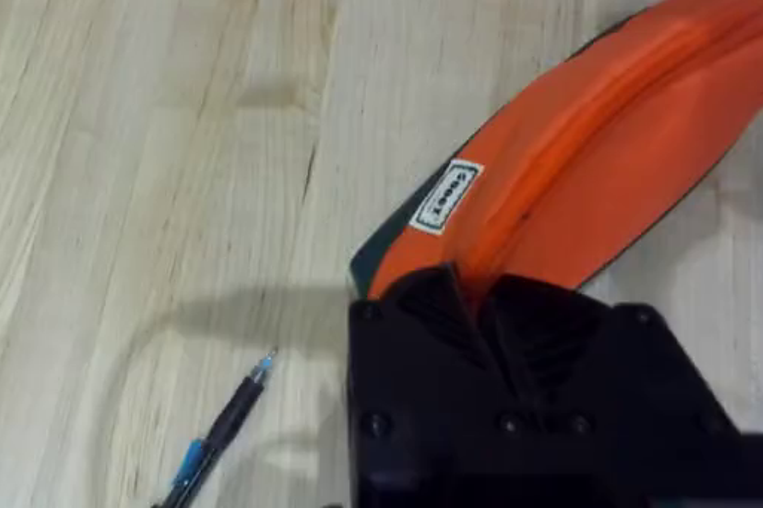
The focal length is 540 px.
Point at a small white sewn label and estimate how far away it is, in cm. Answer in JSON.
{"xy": [430, 217], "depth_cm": 21.8}
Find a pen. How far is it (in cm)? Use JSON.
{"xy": [205, 449], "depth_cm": 25.6}
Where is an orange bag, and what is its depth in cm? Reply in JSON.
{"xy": [573, 171], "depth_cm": 20.4}
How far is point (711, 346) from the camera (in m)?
0.264
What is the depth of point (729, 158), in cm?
28.5
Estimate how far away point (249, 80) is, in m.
0.303
